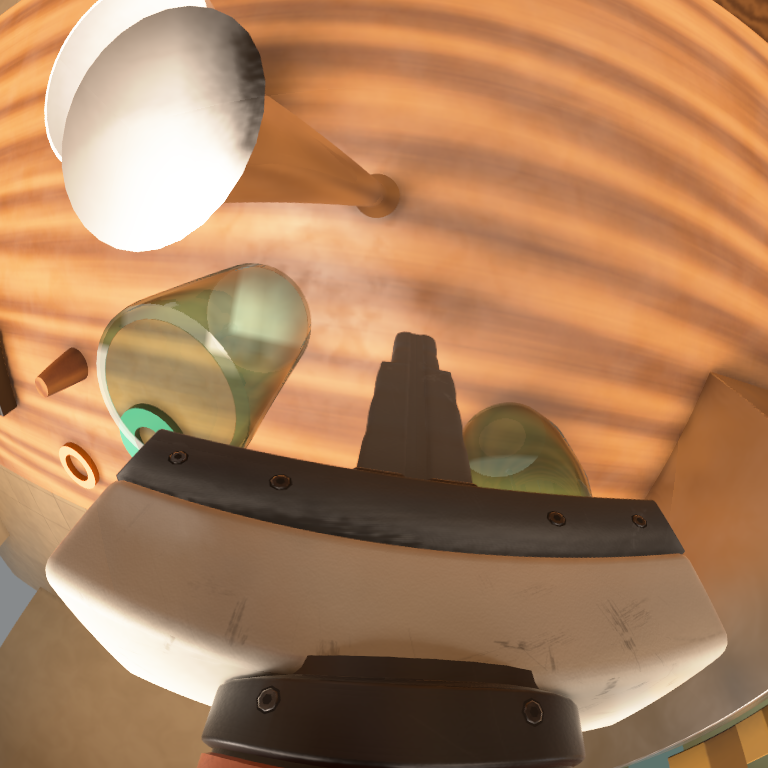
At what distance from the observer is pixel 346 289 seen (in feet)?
0.849

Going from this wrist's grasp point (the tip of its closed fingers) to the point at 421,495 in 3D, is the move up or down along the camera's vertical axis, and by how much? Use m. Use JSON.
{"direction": "down", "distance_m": 0.039}

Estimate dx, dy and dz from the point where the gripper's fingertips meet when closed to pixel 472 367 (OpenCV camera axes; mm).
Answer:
(51, 4, 71)

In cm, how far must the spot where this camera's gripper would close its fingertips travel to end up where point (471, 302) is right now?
7.8

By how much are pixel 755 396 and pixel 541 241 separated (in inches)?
9.91

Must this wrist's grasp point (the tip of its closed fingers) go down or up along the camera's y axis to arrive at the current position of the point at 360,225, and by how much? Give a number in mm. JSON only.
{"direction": "up", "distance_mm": 90}

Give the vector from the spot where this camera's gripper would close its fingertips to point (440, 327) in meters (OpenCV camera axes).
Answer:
(0.025, -0.024, 0.059)

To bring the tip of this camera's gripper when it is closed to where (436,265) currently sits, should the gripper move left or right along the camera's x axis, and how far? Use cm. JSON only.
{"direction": "right", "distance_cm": 2.0}

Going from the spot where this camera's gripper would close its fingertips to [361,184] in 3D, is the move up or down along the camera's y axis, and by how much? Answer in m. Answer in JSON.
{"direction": "up", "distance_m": 0.044}

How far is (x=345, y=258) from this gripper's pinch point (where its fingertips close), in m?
0.092

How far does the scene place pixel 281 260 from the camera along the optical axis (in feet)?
0.827

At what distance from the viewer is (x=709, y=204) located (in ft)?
0.648

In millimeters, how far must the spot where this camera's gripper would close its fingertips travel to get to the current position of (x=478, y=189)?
122

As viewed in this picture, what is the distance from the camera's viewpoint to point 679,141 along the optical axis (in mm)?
181

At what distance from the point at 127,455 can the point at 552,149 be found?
49.2 cm

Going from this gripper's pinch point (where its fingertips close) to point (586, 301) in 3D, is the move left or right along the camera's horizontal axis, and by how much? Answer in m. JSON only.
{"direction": "right", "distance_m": 0.134}

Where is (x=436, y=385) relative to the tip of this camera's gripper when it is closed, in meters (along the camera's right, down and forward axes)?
(0.005, 0.017, -0.061)

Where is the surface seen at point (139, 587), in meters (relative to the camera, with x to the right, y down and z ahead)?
(-0.037, 0.031, 0.043)

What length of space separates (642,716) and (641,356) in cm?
35.1

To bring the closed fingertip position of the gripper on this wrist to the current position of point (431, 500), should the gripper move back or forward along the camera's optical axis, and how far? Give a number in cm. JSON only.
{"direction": "back", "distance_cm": 13.3}
